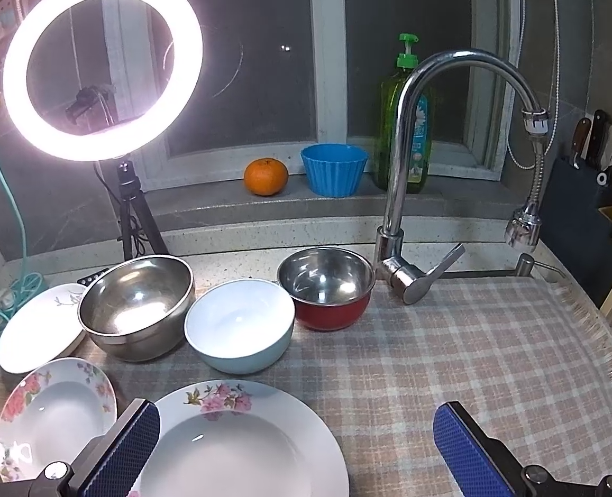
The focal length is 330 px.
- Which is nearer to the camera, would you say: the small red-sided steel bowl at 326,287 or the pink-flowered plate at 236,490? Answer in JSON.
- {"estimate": "pink-flowered plate"}
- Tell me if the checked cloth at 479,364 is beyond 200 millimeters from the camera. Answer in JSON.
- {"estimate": true}
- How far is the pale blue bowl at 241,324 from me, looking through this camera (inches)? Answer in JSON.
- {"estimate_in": 13.2}
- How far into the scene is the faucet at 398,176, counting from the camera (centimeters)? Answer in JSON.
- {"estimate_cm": 36.2}
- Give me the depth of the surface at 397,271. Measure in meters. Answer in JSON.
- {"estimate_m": 0.395}
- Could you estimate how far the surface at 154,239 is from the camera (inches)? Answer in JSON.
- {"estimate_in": 17.6}
